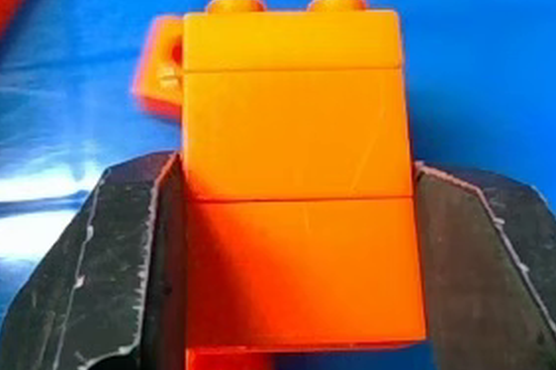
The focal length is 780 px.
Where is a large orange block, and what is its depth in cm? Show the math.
Location: (301, 274)
Endpoints: (303, 202), (306, 348)
Span in pixels = √((306 - 303)² + (348 - 202)²) = 146 px
Real span ≈ 1.9 cm
Distance from the camera = focal length · real span / span in pixels = 780 · 1.9 / 146 = 10.2 cm
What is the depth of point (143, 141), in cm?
13.0
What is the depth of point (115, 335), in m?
0.065
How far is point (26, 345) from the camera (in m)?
0.069
